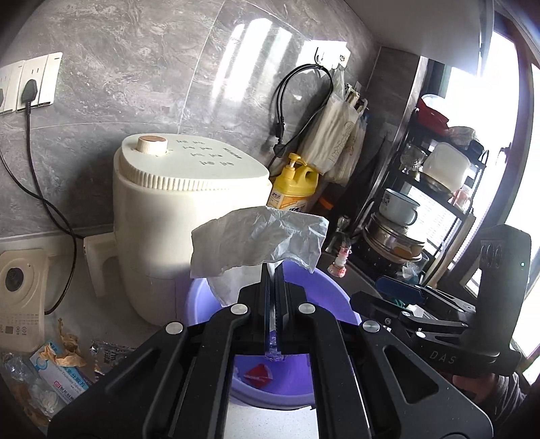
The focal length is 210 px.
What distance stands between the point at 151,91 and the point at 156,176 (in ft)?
0.77

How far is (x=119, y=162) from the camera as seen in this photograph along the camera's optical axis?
17.8 centimetres

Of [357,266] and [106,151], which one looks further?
[357,266]

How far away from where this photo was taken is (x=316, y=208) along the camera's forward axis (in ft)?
2.35

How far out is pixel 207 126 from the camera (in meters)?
0.38

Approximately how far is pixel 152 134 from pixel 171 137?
4.6 cm

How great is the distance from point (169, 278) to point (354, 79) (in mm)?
743

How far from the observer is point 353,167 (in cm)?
62.5

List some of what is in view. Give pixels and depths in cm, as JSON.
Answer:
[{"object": "crumpled white paper bag", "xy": [257, 241], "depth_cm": 12.2}, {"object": "purple bucket", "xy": [324, 297], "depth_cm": 26.0}, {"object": "dish rack", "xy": [422, 189], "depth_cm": 48.9}]

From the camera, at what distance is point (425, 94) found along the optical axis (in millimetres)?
508

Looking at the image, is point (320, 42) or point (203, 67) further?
point (320, 42)

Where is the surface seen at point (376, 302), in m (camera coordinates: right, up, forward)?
(0.081, -0.065, 0.134)

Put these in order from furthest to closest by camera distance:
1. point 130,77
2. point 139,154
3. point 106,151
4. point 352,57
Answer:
1. point 352,57
2. point 106,151
3. point 130,77
4. point 139,154

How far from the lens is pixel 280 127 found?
1.543 ft

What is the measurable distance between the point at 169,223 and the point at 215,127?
28.4 cm

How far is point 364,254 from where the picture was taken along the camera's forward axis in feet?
1.99

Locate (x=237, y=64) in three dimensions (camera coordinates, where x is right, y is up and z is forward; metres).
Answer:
(-0.064, 0.304, 0.330)

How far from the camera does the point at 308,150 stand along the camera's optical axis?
0.53 meters
